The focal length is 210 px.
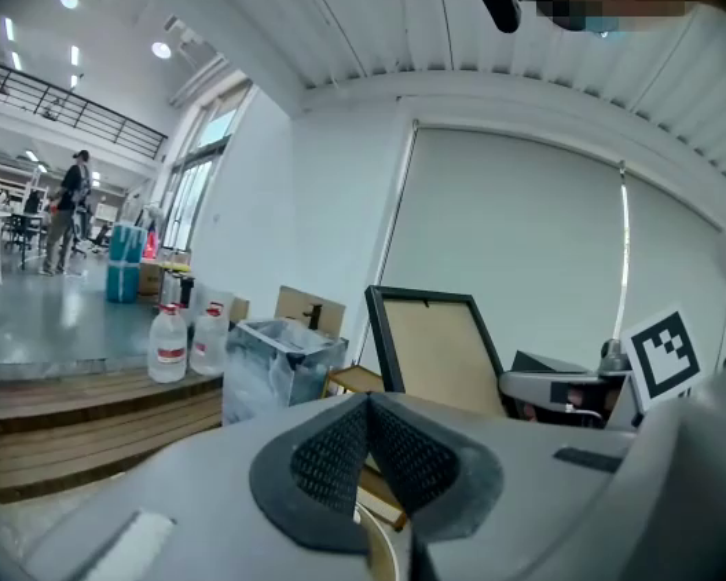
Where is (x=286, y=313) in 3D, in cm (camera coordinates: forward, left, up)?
(149.6, 57.2, -17.1)

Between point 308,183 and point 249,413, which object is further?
point 308,183

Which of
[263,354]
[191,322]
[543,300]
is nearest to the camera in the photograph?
[263,354]

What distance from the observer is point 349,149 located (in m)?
1.43

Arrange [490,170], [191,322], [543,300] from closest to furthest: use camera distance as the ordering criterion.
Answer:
[543,300] → [490,170] → [191,322]

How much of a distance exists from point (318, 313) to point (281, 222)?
870mm

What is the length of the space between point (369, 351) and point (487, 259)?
1039 millimetres

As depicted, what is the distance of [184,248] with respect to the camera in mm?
2821

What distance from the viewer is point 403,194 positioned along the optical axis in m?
1.46

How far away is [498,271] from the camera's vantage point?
1198mm

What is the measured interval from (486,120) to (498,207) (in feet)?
2.33

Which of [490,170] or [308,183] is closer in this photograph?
[490,170]

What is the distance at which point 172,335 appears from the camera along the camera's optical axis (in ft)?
3.45

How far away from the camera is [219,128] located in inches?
110.66

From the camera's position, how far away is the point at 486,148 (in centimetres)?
123.3

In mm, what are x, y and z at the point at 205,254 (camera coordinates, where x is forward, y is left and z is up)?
(2060, 1831, 422)

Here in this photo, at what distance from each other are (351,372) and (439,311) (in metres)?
1.00

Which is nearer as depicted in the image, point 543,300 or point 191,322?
point 543,300

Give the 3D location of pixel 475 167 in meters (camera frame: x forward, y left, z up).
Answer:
(1.266, -0.814, 0.897)

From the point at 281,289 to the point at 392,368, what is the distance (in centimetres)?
153.1

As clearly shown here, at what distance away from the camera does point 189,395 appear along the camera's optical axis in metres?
1.11

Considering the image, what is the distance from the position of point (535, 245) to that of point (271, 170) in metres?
2.27

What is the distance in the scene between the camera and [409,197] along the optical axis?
4.731 feet
